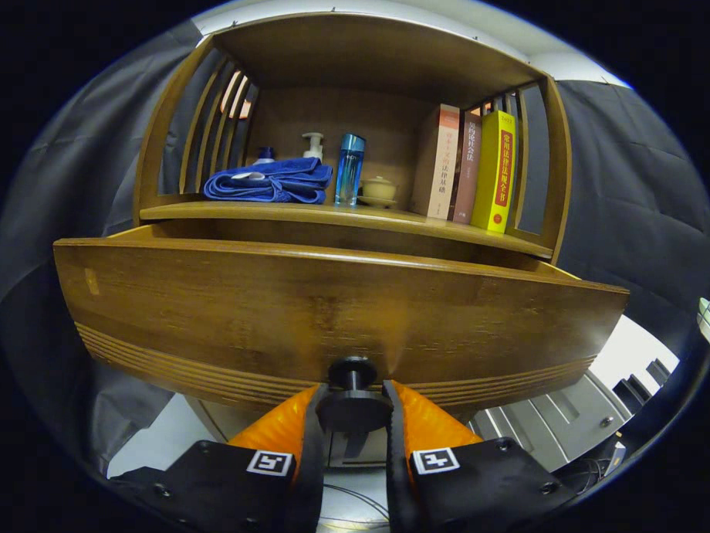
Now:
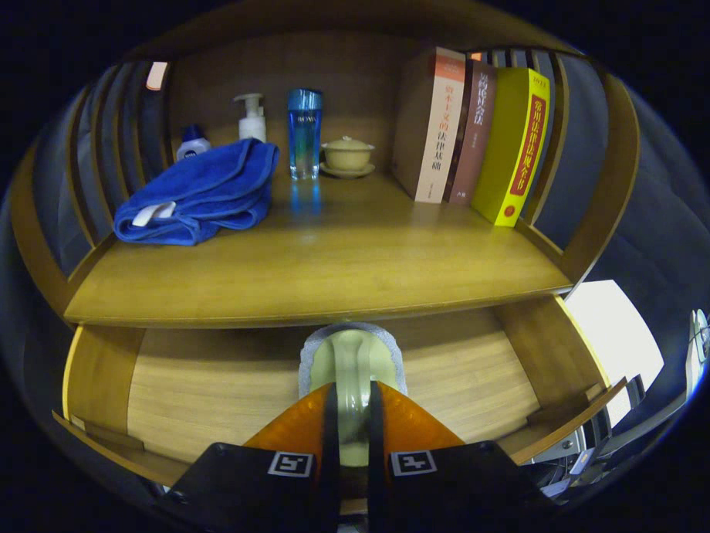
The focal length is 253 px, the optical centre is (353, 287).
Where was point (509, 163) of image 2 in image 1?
[491, 181]
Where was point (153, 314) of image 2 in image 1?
[239, 209]
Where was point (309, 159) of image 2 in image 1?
[350, 189]
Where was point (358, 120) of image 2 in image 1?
[388, 167]
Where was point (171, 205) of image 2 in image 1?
[262, 175]
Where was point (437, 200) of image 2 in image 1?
[444, 217]
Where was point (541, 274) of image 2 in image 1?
[524, 244]
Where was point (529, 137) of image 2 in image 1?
[503, 161]
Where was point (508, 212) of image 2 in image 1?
[496, 220]
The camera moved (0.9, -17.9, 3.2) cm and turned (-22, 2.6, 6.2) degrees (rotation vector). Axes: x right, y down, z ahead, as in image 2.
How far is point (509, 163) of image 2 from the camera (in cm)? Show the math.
In image 1: (491, 181)
Lens distortion: too large to triangulate
Depth by eye ≈ 22.2 cm
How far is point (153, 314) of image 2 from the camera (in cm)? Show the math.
In image 1: (239, 209)
Lens distortion: too large to triangulate
Depth by eye ≈ 14.3 cm
